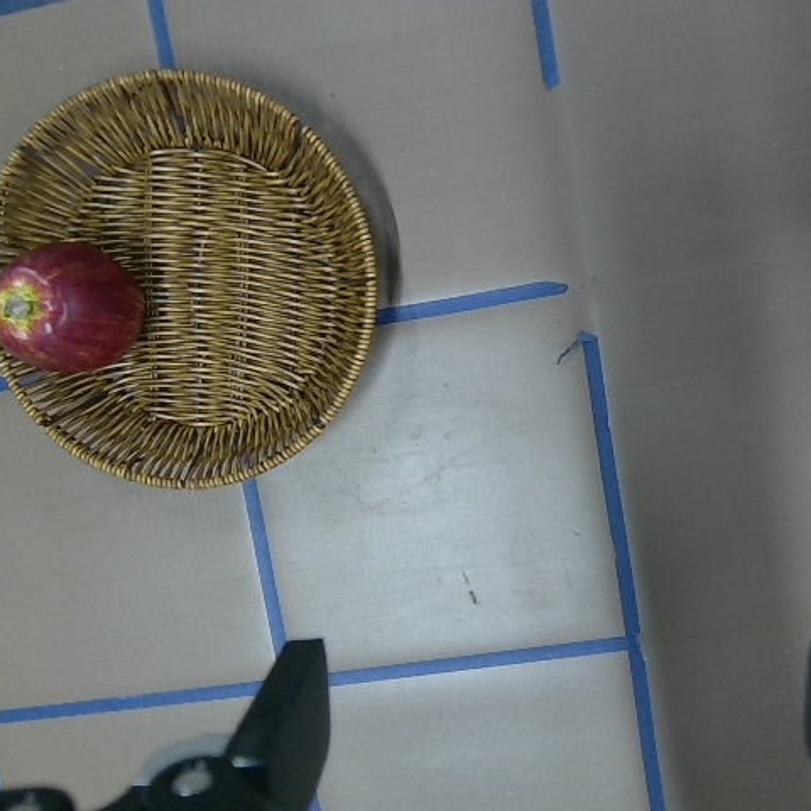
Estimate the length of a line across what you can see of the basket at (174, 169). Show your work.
Real size: about 24.9 cm
Opposite edges: (177, 71), (177, 487)
Size in the image = 487 - 71 = 416 px
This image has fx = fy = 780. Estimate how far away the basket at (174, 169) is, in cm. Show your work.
Depth = focal length * real size / size in the image = 780 * 24.9 / 416 = 46.7 cm
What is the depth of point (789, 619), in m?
0.505
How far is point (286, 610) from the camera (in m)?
0.533
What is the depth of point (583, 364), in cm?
49.9
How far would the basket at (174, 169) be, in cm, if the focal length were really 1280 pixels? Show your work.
Depth = focal length * real size / size in the image = 1280 * 24.9 / 416 = 76.6 cm
